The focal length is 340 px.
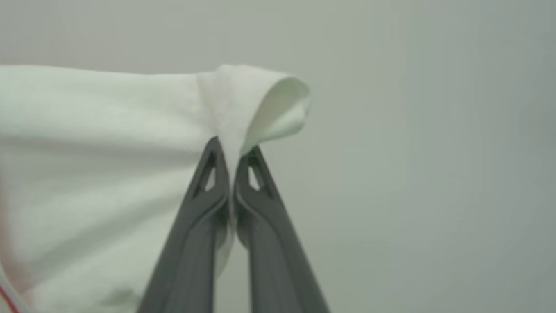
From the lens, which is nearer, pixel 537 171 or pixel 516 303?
pixel 537 171

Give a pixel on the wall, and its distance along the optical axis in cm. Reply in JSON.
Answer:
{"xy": [479, 89], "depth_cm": 39.3}

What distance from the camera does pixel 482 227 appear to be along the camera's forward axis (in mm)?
445

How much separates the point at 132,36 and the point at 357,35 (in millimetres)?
227

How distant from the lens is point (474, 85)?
0.39 metres

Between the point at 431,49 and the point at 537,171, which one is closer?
the point at 431,49

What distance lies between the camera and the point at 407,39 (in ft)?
1.20

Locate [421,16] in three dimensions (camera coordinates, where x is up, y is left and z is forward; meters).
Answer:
(0.145, -0.147, 0.362)

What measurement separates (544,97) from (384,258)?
0.25m

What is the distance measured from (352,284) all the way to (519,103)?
0.28m

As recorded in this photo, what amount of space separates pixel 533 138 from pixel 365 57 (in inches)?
8.54

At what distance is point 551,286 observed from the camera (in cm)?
48.4

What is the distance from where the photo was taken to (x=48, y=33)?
11.20 inches

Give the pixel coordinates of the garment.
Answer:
(83, 186)

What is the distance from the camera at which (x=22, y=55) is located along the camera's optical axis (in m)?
0.28

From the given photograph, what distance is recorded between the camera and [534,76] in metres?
0.40

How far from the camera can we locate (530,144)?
419 millimetres

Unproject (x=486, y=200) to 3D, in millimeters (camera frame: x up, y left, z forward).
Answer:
(-50, -240, 436)

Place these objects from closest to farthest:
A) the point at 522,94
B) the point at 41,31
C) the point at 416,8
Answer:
the point at 41,31 < the point at 416,8 < the point at 522,94
